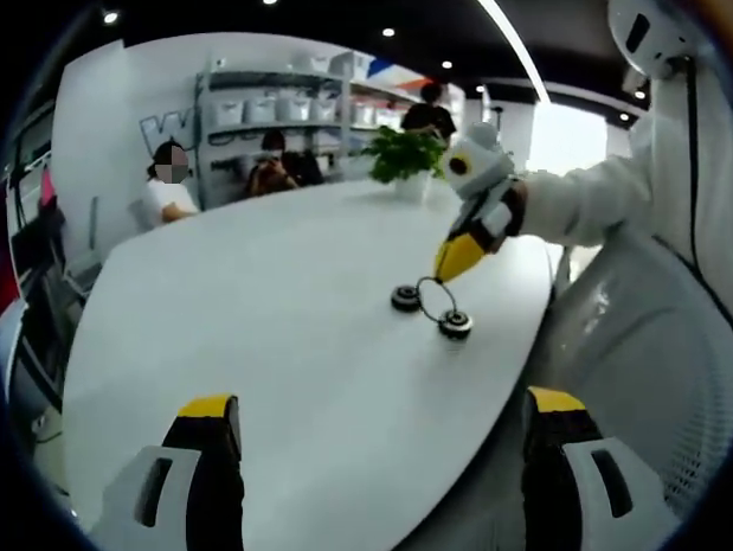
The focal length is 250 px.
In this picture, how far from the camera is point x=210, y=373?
0.223 m, roughly.
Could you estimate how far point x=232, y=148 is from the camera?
2.057 m or so.
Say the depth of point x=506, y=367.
0.236 m from the camera.
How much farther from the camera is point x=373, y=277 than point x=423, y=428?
by 0.227 m
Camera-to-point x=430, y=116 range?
Point x=430, y=116 sits about 2.053 m away.
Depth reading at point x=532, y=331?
Somewhere near 0.284 m.
